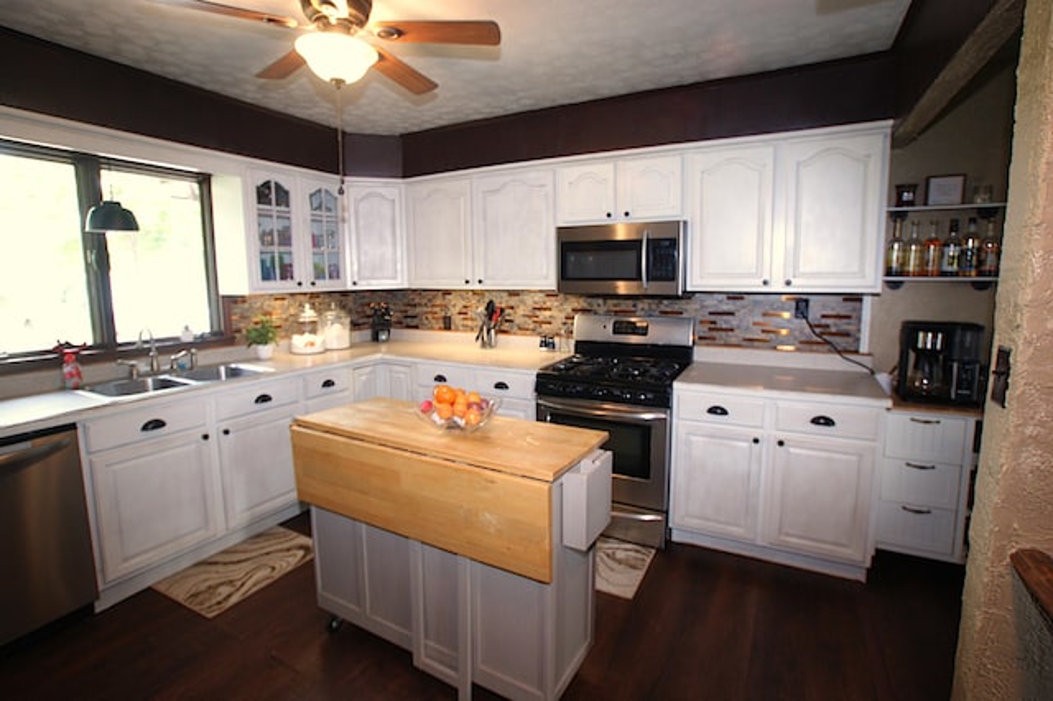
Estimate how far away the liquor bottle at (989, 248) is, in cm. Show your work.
Endpoints: (992, 218), (988, 277)
Physical size ≈ 28.8 cm
Size in the image = √((992 - 988)² + (277 - 218)²) = 59 px
Focal length ≈ 530 px
Depth = focal length · physical size / size in the image = 530 · 28.8 / 59 = 258.7 cm
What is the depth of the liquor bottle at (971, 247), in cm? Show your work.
Endpoints: (973, 217), (967, 277)
Physical size ≈ 29.8 cm
Size in the image = √((973 - 967)² + (277 - 217)²) = 60 px
Depth = focal length · physical size / size in the image = 530 · 29.8 / 60 = 263.2 cm
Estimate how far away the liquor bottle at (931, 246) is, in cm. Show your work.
Endpoints: (934, 221), (931, 277)
Physical size ≈ 29.0 cm
Size in the image = √((934 - 931)² + (277 - 221)²) = 56 px
Depth = focal length · physical size / size in the image = 530 · 29.0 / 56 = 274.5 cm
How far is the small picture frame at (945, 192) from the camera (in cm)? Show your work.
Endpoints: (925, 190), (965, 190)
Physical size ≈ 20.4 cm
Size in the image = 965 - 925 = 40 px
Depth = focal length · physical size / size in the image = 530 · 20.4 / 40 = 270.3 cm
